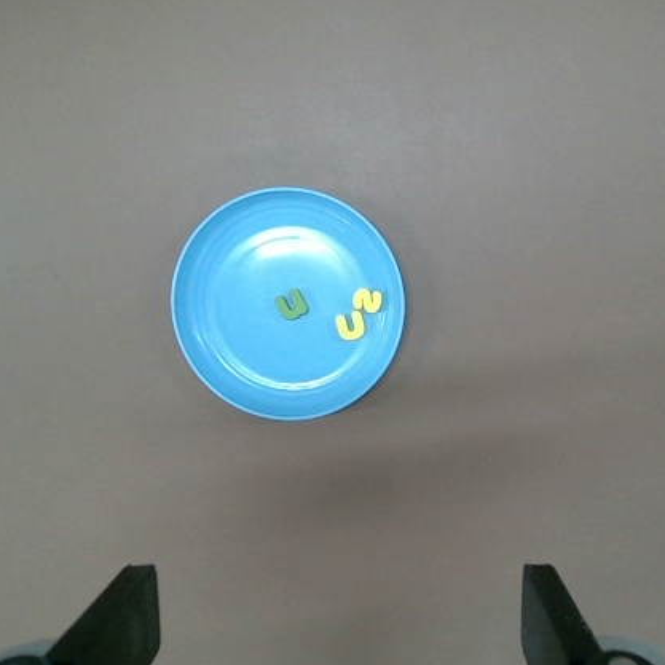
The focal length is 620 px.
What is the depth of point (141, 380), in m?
0.557
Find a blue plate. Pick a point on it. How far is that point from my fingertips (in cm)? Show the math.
Where the fingertips would meet: at (342, 578), depth ~ 16.4 cm
Blue plate: at (241, 354), depth ~ 54.6 cm
Forward = object depth - fingertip depth = 54.6 - 16.4 = 38.2 cm
Right of the fingertips ~ -11.3 cm
Down from the fingertips ~ -5.4 cm
Total distance = sqrt(forward**2 + right**2 + down**2) = sqrt(38.2**2 + (-11.3)**2 + (-5.4)**2) = 40.2 cm
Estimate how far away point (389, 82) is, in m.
0.519
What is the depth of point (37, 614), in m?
0.591
